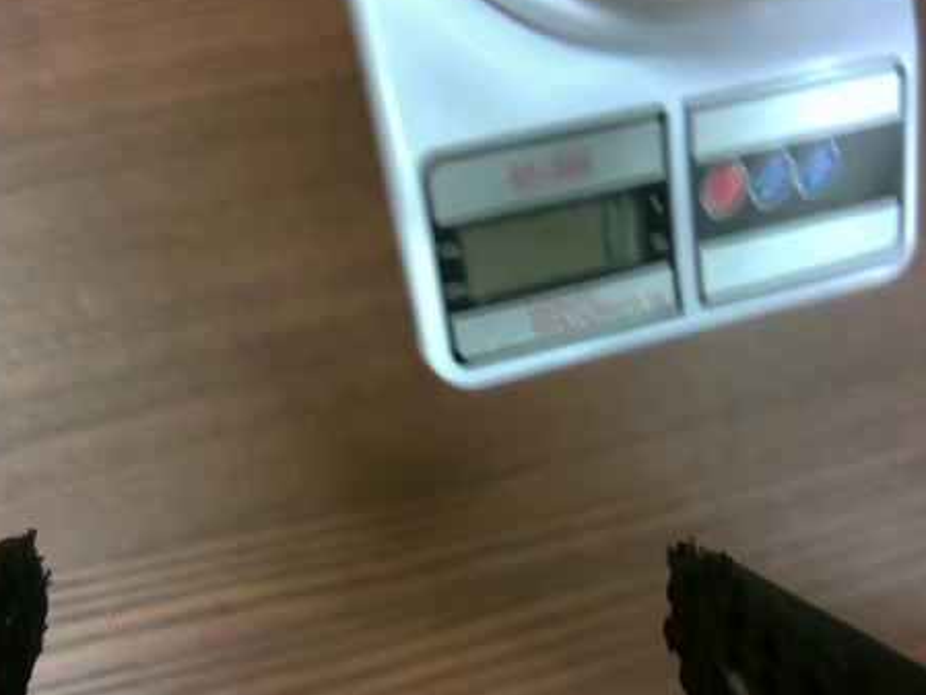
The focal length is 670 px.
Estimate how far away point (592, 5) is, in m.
0.149
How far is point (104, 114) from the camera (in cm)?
17.3
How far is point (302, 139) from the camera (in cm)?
18.1
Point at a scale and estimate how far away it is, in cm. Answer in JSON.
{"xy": [646, 122], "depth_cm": 17.3}
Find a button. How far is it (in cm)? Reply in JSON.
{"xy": [724, 194], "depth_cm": 18.1}
